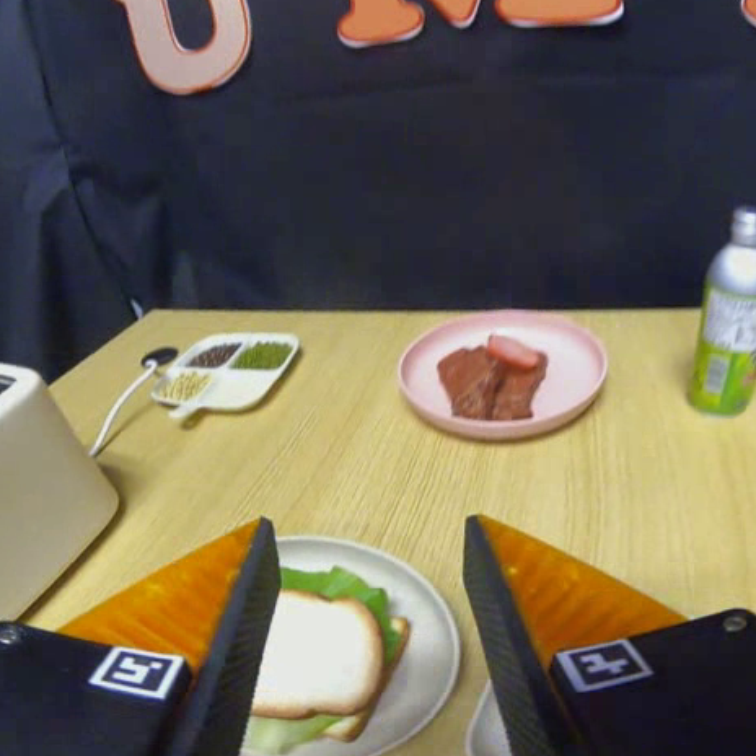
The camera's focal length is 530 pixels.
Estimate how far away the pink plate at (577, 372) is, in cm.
52.5
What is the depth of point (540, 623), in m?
0.083
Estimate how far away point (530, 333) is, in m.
0.577
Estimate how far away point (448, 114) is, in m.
0.648
